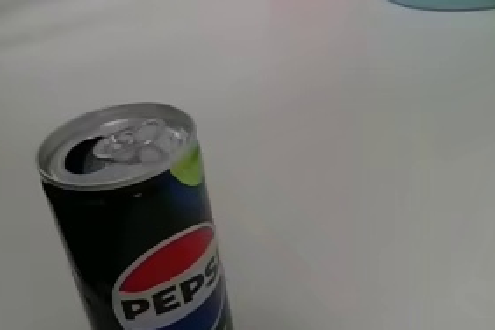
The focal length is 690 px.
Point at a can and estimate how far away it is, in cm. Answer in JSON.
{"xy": [132, 209], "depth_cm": 20.5}
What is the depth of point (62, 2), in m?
0.730
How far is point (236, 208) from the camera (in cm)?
35.7
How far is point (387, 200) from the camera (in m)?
0.340
